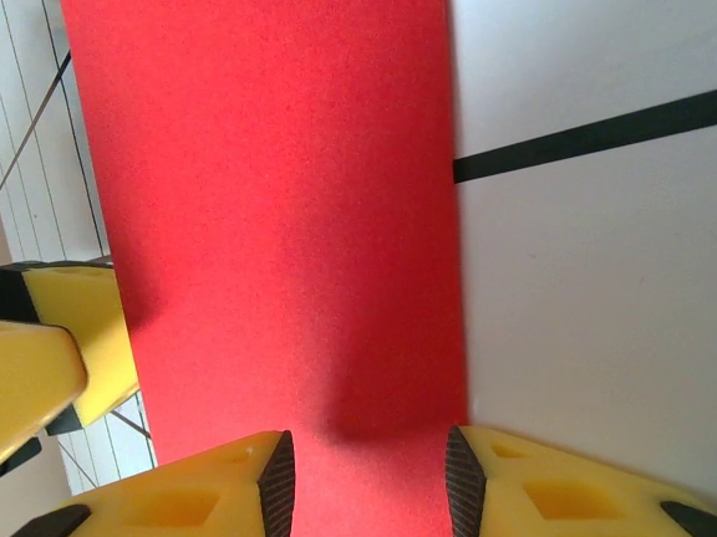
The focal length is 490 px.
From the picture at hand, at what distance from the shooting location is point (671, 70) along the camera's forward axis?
5.9cm

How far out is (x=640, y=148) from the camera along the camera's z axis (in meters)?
0.063

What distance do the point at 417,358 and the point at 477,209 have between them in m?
0.031

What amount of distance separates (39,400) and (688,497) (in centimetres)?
12.0

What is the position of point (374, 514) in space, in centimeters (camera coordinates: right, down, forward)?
(0.3, 5.5, 10.8)

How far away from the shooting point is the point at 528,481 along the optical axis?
0.226 ft

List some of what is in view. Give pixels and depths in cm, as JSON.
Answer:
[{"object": "red paper", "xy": [275, 193], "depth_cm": 10.3}]

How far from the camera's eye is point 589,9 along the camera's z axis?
0.210ft

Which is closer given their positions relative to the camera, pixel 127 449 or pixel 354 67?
pixel 354 67

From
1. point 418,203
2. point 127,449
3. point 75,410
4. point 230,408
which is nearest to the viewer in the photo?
point 418,203

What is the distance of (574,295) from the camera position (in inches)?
2.89

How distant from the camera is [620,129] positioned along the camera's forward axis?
6.4 cm

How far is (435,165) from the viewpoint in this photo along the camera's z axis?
0.085 metres

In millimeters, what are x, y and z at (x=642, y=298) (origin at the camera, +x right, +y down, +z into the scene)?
(39, 4, 66)

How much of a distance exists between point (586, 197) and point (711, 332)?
0.023 metres

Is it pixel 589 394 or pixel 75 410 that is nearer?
pixel 589 394

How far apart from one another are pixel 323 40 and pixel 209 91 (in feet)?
0.095

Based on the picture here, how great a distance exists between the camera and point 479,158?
81mm
